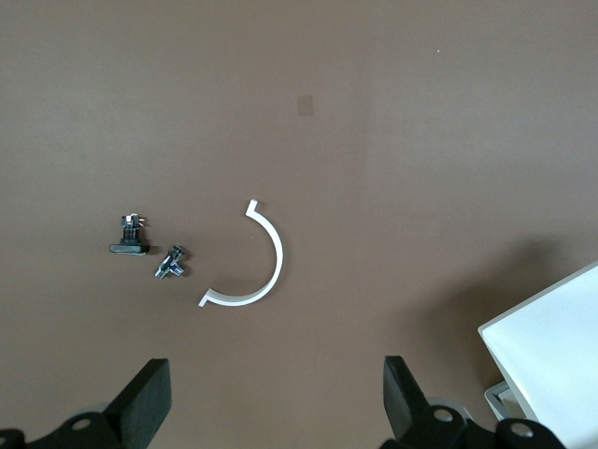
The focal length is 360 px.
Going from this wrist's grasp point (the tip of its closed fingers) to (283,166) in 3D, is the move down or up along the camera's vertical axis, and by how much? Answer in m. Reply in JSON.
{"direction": "up", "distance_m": 0.159}

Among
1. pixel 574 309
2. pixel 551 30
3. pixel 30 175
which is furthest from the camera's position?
pixel 30 175

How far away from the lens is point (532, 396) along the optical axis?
445 mm

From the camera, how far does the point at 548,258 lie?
0.583m

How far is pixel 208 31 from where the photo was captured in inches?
21.42

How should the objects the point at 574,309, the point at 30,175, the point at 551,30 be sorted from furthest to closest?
the point at 30,175, the point at 551,30, the point at 574,309

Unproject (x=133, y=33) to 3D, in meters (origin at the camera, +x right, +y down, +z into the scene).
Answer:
(-0.257, -0.297, 0.547)

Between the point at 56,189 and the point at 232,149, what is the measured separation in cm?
29.7

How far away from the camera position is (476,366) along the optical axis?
613 millimetres

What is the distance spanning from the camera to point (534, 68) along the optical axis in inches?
21.32

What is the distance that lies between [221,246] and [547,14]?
604 millimetres

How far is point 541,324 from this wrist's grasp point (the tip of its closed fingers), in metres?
0.413

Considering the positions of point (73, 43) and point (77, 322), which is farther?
point (77, 322)

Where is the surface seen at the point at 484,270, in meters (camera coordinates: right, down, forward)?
(0.298, 0.069, 0.589)

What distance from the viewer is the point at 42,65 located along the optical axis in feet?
1.828

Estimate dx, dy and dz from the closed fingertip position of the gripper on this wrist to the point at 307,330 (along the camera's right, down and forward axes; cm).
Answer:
(2.0, 11.0, 44.6)

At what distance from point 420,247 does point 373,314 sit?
0.136 metres

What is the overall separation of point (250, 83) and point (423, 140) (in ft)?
0.922

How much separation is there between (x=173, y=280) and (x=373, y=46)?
0.487 m

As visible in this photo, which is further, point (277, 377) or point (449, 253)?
point (277, 377)

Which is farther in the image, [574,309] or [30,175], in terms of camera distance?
[30,175]

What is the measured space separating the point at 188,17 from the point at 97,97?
188 millimetres

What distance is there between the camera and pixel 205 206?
0.584m

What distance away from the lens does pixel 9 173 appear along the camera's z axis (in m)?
0.583

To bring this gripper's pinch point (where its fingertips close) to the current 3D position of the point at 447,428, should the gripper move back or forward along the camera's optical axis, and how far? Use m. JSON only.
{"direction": "back", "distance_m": 0.066}

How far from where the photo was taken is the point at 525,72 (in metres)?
0.543

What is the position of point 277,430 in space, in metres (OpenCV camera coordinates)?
(-0.044, 0.359, 0.639)
